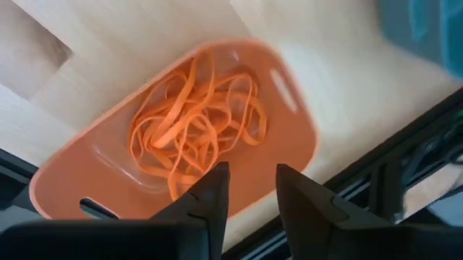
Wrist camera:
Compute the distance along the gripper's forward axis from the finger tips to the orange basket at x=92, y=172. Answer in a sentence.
The orange basket at x=92, y=172 is 4.6 cm ahead.

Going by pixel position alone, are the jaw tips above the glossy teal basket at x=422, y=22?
No.

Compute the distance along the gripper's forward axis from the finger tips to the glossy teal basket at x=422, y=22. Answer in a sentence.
The glossy teal basket at x=422, y=22 is 5.5 cm ahead.

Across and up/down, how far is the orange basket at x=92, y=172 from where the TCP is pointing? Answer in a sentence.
Shift it 10.9 cm left and 2.9 cm down.

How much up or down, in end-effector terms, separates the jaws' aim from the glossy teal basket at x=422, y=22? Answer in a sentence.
Shift 6.8 cm up to line up.

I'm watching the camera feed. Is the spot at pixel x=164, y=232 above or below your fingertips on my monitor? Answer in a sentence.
In the photo, the spot at pixel x=164, y=232 is below the fingertips.

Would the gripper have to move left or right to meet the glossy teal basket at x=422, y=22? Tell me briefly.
Easy: right.

